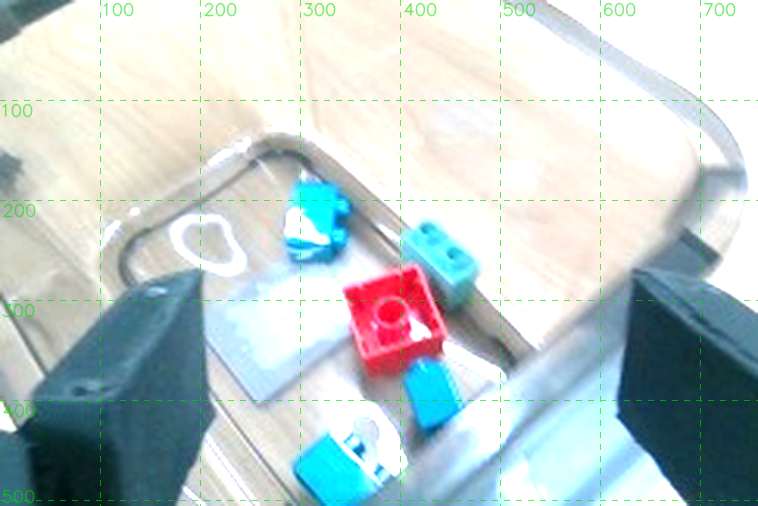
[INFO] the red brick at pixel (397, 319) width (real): 1.3 inches
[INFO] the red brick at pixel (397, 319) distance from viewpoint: 10.4 inches
